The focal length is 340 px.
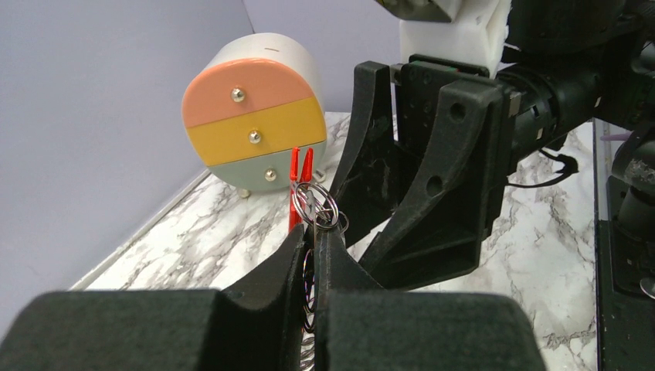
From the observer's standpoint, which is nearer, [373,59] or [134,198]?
[134,198]

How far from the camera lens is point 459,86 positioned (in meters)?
0.137

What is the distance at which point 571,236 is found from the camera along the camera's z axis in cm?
42.7

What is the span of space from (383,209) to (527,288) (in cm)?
28.1

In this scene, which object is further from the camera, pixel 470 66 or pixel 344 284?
pixel 470 66

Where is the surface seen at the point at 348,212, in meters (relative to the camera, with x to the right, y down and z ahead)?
(0.011, 0.014, 0.201)

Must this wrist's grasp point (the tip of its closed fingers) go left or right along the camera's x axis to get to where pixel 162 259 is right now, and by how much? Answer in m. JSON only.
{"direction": "left", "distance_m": 0.285}

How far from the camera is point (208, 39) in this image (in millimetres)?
750

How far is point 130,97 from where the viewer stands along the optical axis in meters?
0.626

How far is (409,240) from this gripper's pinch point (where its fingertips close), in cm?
5.0

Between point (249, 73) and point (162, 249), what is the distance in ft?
1.142

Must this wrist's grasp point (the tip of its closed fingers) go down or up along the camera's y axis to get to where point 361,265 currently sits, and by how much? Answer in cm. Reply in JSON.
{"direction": "down", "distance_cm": 1.9}

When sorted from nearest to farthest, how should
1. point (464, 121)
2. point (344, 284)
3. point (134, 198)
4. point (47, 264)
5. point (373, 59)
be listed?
point (344, 284) → point (464, 121) → point (47, 264) → point (134, 198) → point (373, 59)

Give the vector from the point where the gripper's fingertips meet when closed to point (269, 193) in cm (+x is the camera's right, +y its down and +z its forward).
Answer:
(-11.0, -1.1, 49.9)

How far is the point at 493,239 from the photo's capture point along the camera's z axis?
45.0 centimetres

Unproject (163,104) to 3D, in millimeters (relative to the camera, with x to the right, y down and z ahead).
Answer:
(-344, -175, 684)

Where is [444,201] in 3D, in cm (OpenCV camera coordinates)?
(5.7, 0.6, 16.7)

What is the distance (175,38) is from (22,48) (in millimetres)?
259

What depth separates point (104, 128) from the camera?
597mm

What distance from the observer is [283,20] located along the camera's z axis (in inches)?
31.37

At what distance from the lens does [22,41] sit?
48.8 centimetres

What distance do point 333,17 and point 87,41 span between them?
1.533ft

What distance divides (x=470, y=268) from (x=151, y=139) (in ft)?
2.218

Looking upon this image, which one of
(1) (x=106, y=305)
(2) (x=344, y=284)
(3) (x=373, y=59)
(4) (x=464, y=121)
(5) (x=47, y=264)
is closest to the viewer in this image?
(1) (x=106, y=305)

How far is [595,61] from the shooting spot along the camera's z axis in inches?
7.78

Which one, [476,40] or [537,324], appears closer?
[476,40]

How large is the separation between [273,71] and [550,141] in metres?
0.396
